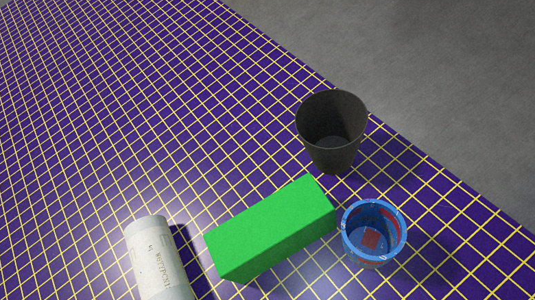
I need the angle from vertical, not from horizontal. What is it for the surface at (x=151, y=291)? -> ~83°.
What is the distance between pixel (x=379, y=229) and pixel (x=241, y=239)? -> ~14 cm.
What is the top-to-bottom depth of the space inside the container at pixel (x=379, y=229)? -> ~7 cm.
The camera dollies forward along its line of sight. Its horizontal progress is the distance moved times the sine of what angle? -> ~31°.
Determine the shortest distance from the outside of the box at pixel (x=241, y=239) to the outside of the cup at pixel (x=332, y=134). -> ~2 cm.
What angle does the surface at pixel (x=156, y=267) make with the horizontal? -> ~20°.
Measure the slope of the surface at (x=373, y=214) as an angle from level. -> ~89°.
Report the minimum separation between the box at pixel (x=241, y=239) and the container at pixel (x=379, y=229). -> ~1 cm.
